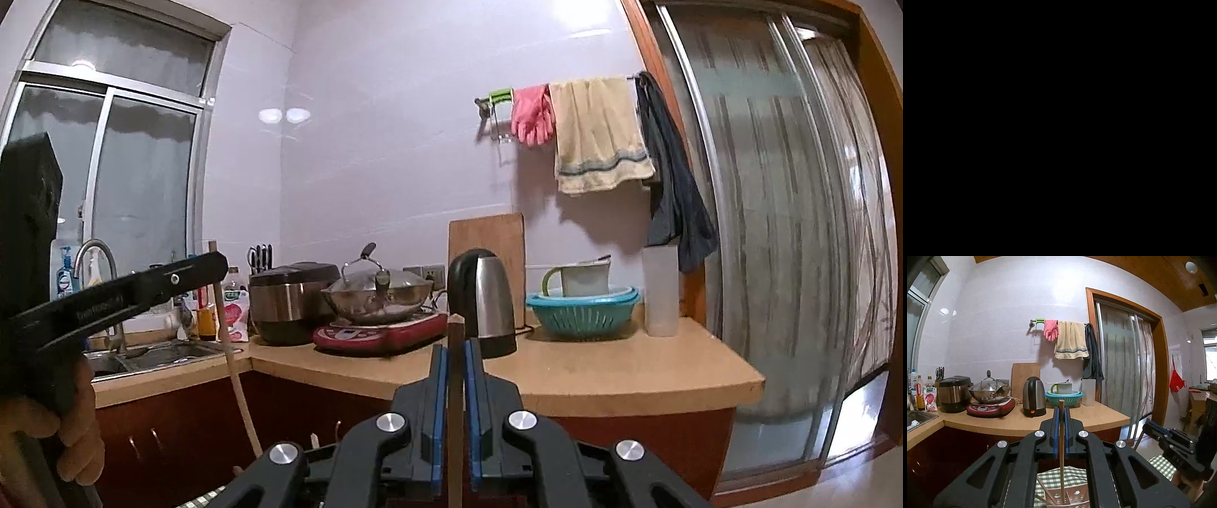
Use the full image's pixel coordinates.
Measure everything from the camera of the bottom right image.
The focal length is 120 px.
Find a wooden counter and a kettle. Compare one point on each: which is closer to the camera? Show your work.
Wooden counter: pixel (1023, 423), depth ≈ 57.8 cm
Kettle: pixel (1033, 396), depth ≈ 66.3 cm
Comparison: 57.8 < 66.3
Answer: wooden counter
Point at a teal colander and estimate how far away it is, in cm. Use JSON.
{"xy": [1063, 396], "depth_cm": 81.4}
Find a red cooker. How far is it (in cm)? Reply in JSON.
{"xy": [991, 410], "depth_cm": 59.4}
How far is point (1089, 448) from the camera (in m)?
0.064
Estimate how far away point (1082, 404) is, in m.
0.968
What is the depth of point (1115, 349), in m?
1.498
